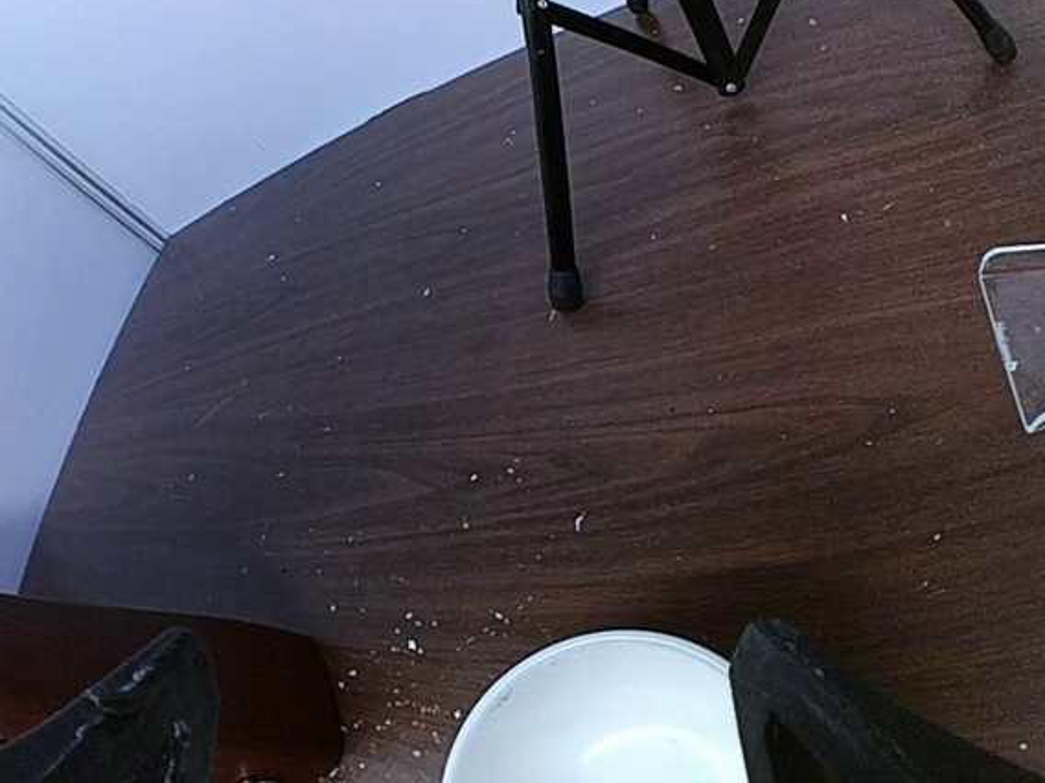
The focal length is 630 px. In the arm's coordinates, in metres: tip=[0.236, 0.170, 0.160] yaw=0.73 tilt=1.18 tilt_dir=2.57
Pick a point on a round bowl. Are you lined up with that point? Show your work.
Round bowl: pixel (617, 704)
Going straight down, the gripper lands at: (679, 706)
Error right in the image ≈ -0.023 m
Error up in the image ≈ 0.004 m
Image right, in the arm's axes = (cos(yaw), sin(yaw)) = (cos(0.73), sin(0.73)) = (0.745, 0.667)
Image up, in the arm's axes = (-sin(yaw), cos(yaw)) = (-0.667, 0.745)
Move = error right * image right + error up * image up = -0.023 * (0.745, 0.667) + 0.004 * (-0.667, 0.745) = (-0.020, -0.012) m
New position = tip + move = (0.236, 0.170) + (-0.020, -0.012) = (0.216, 0.158) m
Length of the move = sqrt((-0.020)^2 + (-0.012)^2) = 0.023 m
Lined up (within 0.02 m)? 0.023 >= 0.02, so no
